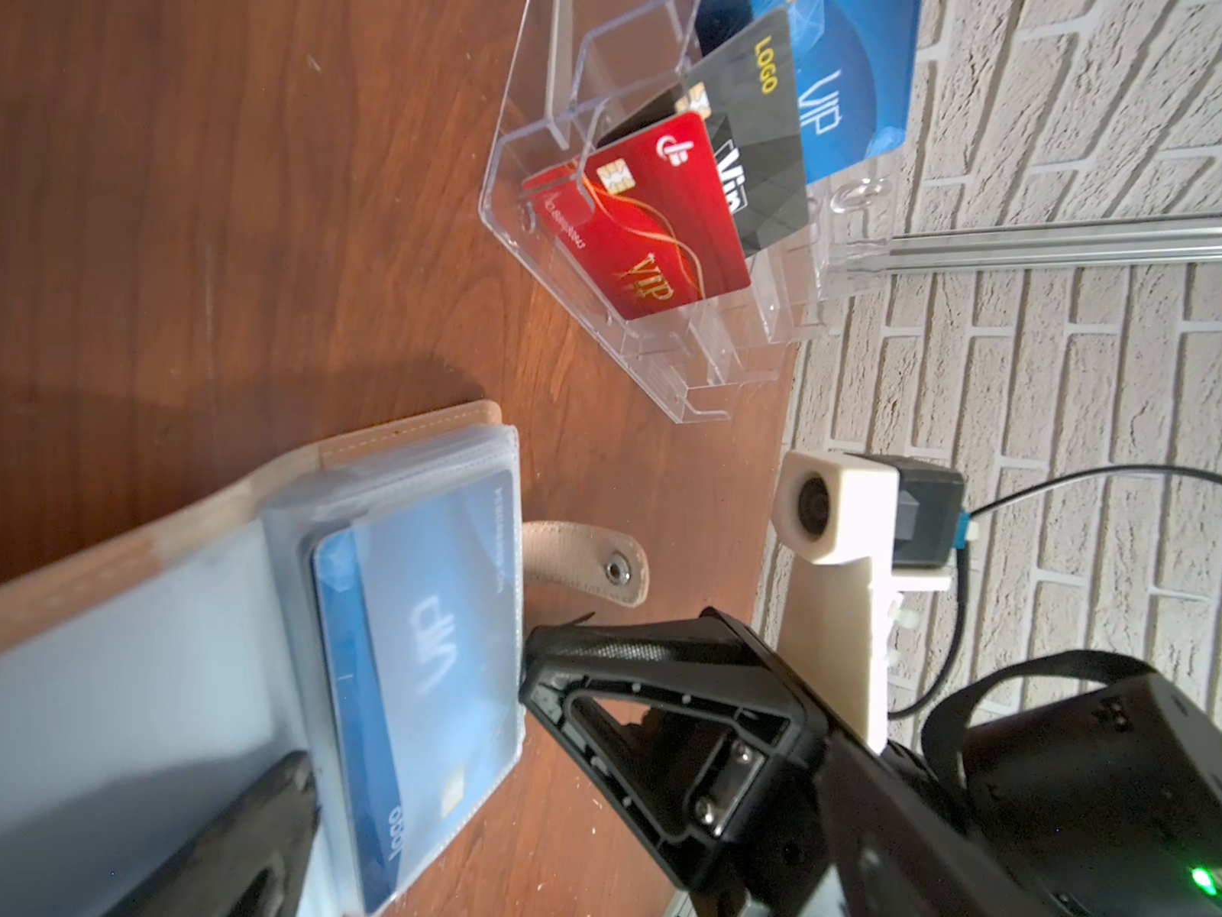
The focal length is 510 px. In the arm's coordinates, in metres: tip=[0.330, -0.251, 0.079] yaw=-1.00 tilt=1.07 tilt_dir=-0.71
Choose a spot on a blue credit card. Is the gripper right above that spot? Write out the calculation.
Blue credit card: pixel (418, 571)
Where the gripper would land: (417, 695)
Gap right in the image ≈ 0.004 m
Gap up in the image ≈ 0.026 m
Image right, in the arm's axes = (cos(yaw), sin(yaw)) = (cos(-1.00), sin(-1.00)) = (0.540, -0.841)
Image up, in the arm's axes = (-sin(yaw), cos(yaw)) = (0.841, 0.540)
Move = gap right × image right + gap up × image up = 0.004 × (0.540, -0.841) + 0.026 × (0.841, 0.540) = (0.024, 0.011) m
Goal = tip + move = (0.330, -0.251) + (0.024, 0.011) = (0.354, -0.240) m
Distance to move = √(0.024² + 0.011²) = 0.026 m
Lined up (within 0.02 m)? 0.026 ≥ 0.02, so no
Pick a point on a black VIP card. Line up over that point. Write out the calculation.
Black VIP card: pixel (739, 87)
Where the gripper would land: (417, 695)
Gap right in the image ≈ 0.093 m
Gap up in the image ≈ 0.137 m
Image right, in the arm's axes = (cos(yaw), sin(yaw)) = (cos(-1.00), sin(-1.00)) = (0.540, -0.841)
Image up, in the arm's axes = (-sin(yaw), cos(yaw)) = (0.841, 0.540)
Move = gap right × image right + gap up × image up = 0.093 × (0.540, -0.841) + 0.137 × (0.841, 0.540) = (0.165, -0.004) m
Goal = tip + move = (0.330, -0.251) + (0.165, -0.004) = (0.495, -0.255) m
Distance to move = √(0.165² + (-0.004)²) = 0.165 m
Lined up before the move (within 0.02 m)? 0.165 ≥ 0.02, so no
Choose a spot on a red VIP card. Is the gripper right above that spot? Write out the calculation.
Red VIP card: pixel (648, 231)
Where the gripper would land: (417, 695)
Gap right in the image ≈ 0.105 m
Gap up in the image ≈ 0.107 m
Image right, in the arm's axes = (cos(yaw), sin(yaw)) = (cos(-1.00), sin(-1.00)) = (0.540, -0.841)
Image up, in the arm's axes = (-sin(yaw), cos(yaw)) = (0.841, 0.540)
Move = gap right × image right + gap up × image up = 0.105 × (0.540, -0.841) + 0.107 × (0.841, 0.540) = (0.147, -0.031) m
Goal = tip + move = (0.330, -0.251) + (0.147, -0.031) = (0.477, -0.282) m
Distance to move = √(0.147² + (-0.031)²) = 0.150 m
Lined up (within 0.02 m)? 0.150 ≥ 0.02, so no
